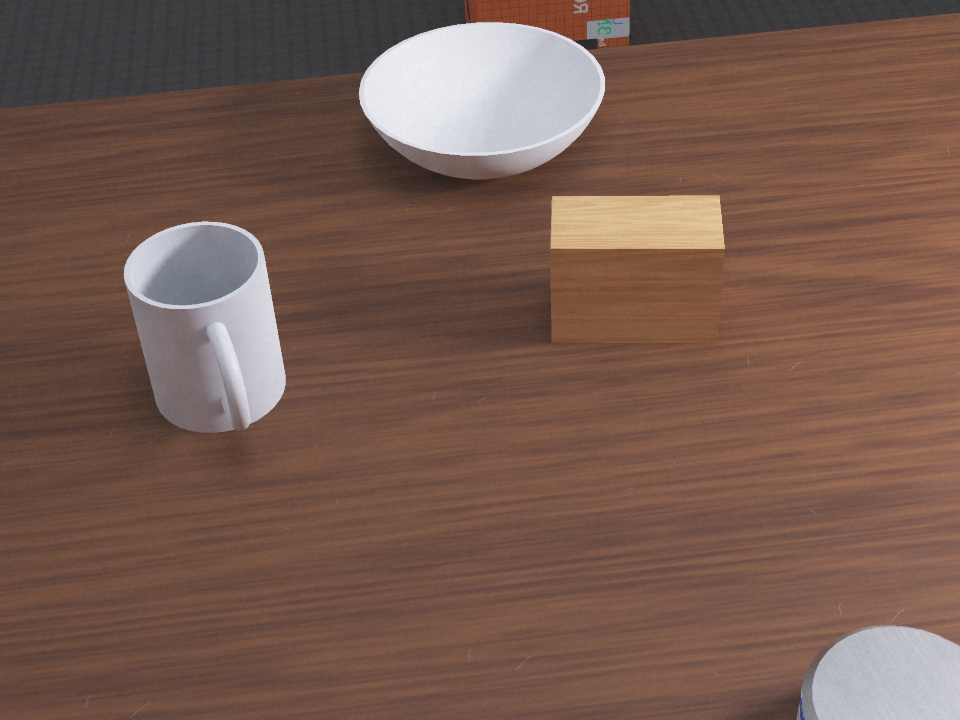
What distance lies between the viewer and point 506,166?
3.082 ft

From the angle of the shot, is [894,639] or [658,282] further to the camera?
[658,282]

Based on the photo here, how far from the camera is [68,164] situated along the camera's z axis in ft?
3.342

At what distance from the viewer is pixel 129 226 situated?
964mm

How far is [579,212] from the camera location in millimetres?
842

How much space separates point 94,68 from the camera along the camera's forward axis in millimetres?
2715

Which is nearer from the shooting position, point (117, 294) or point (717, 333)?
point (717, 333)

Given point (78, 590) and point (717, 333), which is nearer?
point (78, 590)

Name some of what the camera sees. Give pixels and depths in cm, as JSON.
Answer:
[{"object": "bowl", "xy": [482, 97], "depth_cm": 104.3}]

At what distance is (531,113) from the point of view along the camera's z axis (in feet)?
3.380

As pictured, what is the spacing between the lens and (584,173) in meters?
0.985

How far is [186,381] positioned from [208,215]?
7.86 inches

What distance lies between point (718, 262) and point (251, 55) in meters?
2.038

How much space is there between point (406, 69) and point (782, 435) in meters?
0.386

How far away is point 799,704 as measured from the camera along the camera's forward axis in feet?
2.140

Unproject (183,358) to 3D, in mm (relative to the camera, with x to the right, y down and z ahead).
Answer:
(-153, -1, 788)

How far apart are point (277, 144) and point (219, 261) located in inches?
8.40

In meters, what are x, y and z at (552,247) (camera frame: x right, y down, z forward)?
(0.039, -0.060, 0.820)
